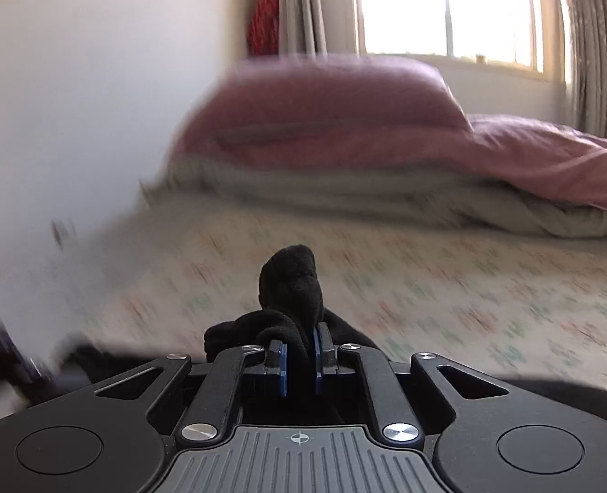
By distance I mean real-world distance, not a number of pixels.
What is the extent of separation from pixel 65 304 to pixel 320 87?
62.8 cm

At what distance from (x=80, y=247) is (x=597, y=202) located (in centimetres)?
99.6

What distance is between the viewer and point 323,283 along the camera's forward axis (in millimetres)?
451

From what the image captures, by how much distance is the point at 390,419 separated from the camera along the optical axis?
0.197 ft

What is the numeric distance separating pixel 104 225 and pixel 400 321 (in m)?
0.591

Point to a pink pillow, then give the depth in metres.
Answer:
(324,100), 0.673 metres

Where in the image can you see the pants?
(295,290)

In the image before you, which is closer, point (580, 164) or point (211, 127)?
point (580, 164)

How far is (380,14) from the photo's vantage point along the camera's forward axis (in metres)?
1.903

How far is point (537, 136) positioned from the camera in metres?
0.562

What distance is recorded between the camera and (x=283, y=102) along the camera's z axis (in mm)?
698

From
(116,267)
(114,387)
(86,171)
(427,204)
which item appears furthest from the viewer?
(86,171)

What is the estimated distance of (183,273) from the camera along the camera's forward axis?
1.594 ft

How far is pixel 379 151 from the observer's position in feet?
2.071

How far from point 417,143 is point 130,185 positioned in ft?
4.039

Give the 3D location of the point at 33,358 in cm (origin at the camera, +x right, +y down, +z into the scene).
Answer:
(-32.7, 13.4, 30.4)

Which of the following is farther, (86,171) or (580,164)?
(86,171)

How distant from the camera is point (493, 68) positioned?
1782mm

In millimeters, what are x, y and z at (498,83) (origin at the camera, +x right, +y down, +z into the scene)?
(1276, -1073, 1810)
